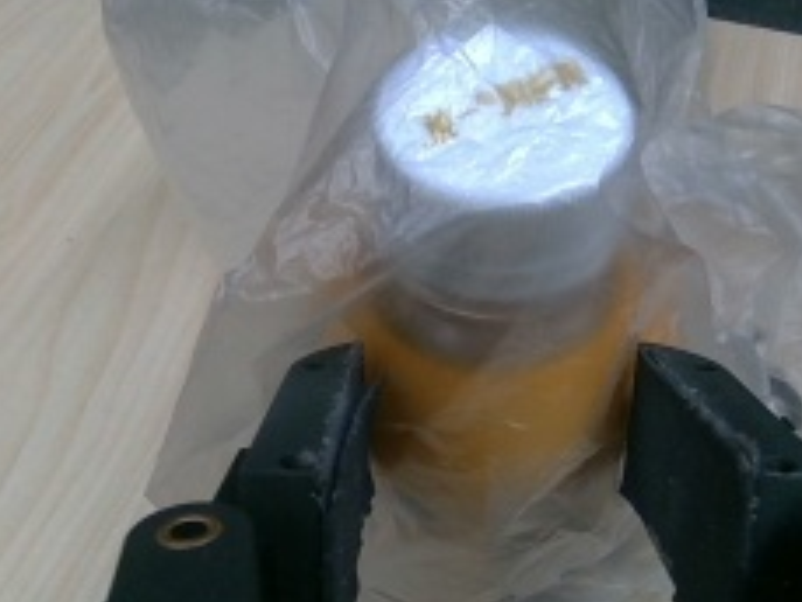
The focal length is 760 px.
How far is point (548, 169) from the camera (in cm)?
6.8
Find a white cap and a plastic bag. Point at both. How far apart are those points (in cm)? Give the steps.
White cap: pixel (502, 110), depth ≈ 7.1 cm
Plastic bag: pixel (453, 176), depth ≈ 6.8 cm
Difference across the image ≈ 0.8 cm
Depth difference = 7.1 − 6.8 = 0.3 cm
Total distance = √(difference across the image² + depth difference²) = √(0.8² + 0.3²) = 0.9 cm
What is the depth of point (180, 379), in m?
0.259
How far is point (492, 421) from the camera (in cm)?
8.6
